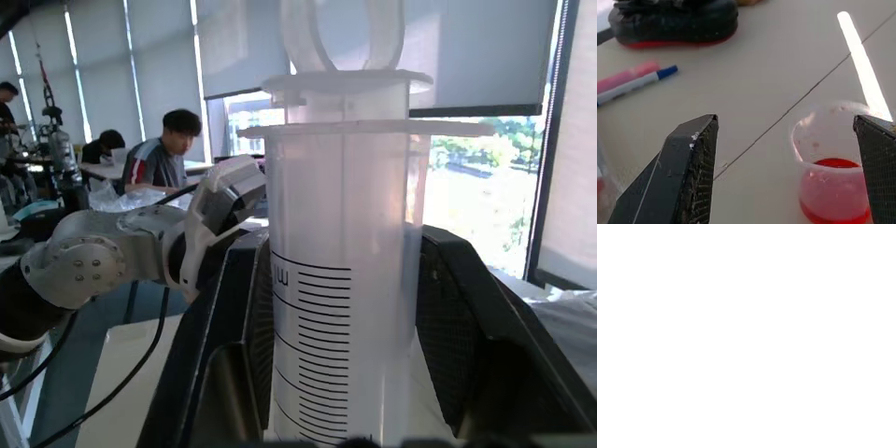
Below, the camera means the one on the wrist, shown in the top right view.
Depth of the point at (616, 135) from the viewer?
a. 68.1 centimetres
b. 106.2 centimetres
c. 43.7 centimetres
c. 43.7 centimetres
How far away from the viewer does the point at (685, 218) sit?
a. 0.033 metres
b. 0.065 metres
b. 0.065 metres
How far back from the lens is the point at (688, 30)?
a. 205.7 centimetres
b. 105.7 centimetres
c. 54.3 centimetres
c. 54.3 centimetres
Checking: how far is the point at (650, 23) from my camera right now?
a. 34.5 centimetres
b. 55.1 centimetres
b. 55.1 centimetres
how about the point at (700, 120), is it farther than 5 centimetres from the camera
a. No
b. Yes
b. Yes
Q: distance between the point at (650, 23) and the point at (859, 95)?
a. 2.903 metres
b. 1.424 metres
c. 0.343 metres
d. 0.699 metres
c. 0.343 metres
